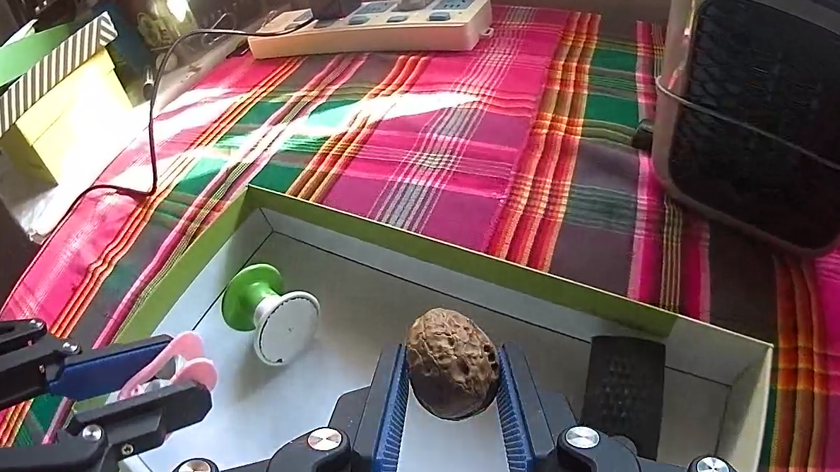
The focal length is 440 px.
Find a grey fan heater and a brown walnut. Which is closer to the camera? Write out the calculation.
Grey fan heater: pixel (779, 99), depth ~ 12.6 cm
Brown walnut: pixel (452, 372), depth ~ 10.4 cm
Comparison: 10.4 < 12.6
Closer: brown walnut
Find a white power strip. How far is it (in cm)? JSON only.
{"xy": [373, 28], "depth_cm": 34.8}
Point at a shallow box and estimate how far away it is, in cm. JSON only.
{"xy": [380, 233], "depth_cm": 17.5}
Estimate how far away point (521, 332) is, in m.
0.170
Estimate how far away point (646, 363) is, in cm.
13.1
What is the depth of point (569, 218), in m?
0.207
